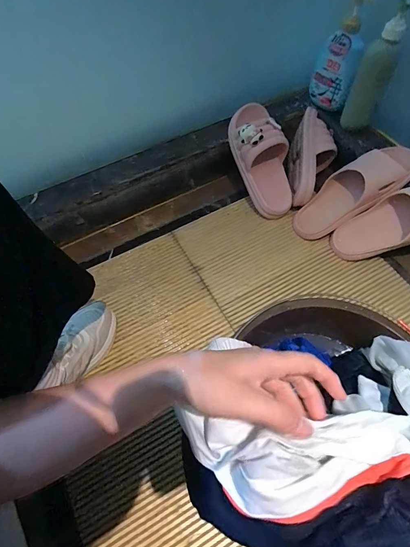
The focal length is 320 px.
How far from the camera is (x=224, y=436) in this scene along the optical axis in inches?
11.93

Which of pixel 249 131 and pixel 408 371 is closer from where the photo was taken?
pixel 408 371

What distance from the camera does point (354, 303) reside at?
1.399 ft

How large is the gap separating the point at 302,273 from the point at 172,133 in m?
0.403

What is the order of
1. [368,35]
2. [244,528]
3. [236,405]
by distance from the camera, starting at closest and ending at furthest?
1. [236,405]
2. [244,528]
3. [368,35]

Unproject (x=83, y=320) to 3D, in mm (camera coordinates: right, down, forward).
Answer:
(-213, 82, 558)

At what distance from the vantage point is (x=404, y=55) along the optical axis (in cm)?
59.6

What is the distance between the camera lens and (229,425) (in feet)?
0.996

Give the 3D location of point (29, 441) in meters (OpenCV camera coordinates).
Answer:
(-0.144, 0.137, 0.261)

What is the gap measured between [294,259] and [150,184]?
349mm

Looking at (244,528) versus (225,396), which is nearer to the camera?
(225,396)

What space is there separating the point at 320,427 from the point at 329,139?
0.633 metres

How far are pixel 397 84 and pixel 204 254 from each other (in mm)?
502

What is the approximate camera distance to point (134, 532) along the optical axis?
0.455 metres

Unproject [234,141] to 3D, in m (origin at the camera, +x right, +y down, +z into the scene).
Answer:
(0.064, -0.281, 0.678)

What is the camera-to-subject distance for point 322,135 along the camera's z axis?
0.701 m

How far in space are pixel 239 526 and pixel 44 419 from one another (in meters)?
0.196

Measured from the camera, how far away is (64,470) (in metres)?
0.273

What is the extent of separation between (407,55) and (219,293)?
562 millimetres

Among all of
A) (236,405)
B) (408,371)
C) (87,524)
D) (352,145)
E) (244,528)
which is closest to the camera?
(236,405)

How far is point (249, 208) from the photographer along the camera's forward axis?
2.374ft

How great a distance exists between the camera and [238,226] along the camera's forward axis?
70.6 centimetres

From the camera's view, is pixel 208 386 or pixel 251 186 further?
pixel 251 186
